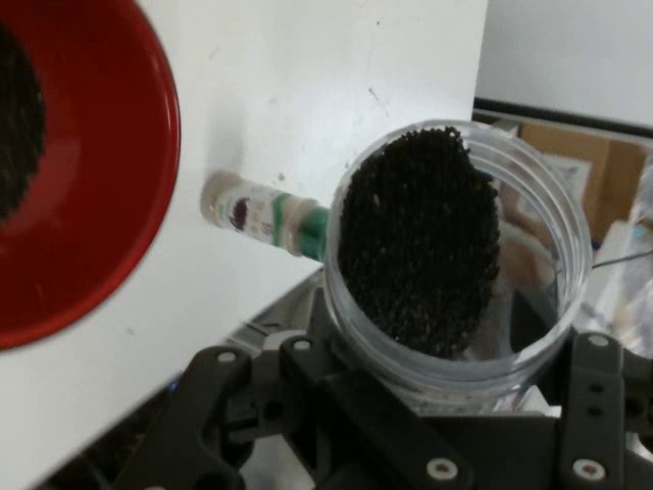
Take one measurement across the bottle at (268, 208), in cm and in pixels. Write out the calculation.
Real span ≈ 3.4 cm
Edges: (258, 239), (275, 188)
Span in the image = √((275 − 258)² + (239 − 188)²) = 54 px
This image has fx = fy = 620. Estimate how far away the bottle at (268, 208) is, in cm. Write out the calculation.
Depth = focal length × real span ÷ span in the image = 620 × 3.4 ÷ 54 = 39.0 cm
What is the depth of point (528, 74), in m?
1.017
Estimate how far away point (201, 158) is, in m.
0.401
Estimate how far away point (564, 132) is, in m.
1.236
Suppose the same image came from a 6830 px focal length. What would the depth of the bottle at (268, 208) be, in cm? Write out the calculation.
Depth = focal length × real span ÷ span in the image = 6830 × 3.4 ÷ 54 = 430.0 cm
